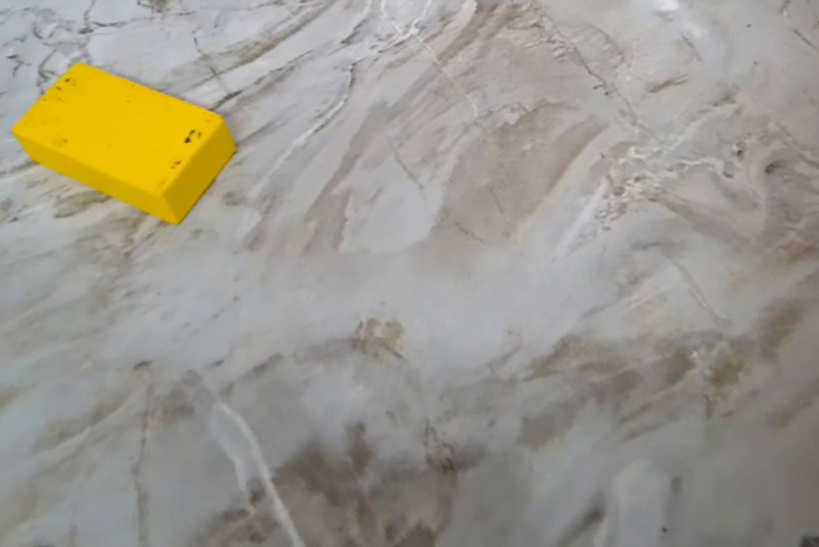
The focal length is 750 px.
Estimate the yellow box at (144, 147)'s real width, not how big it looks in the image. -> I'd say 0.032 m.
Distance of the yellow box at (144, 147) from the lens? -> It's roughly 0.221 m from the lens.
